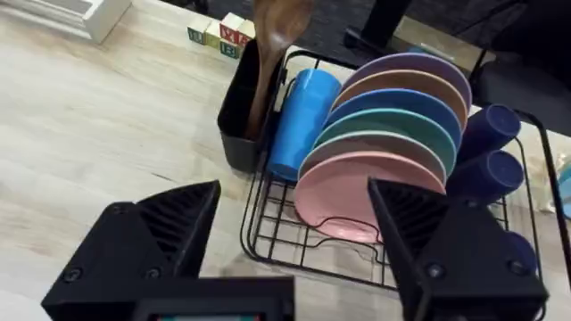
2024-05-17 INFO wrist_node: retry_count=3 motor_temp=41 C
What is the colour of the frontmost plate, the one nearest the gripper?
Pink

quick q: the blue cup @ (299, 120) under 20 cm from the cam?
No.

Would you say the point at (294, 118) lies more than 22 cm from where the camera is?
Yes.

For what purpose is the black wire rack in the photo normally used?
It is normally used to hold dishes while they dry.

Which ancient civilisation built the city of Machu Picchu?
The Inca civilisation

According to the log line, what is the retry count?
The retry count is 3.

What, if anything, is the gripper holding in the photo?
The gripper is not holding anything.

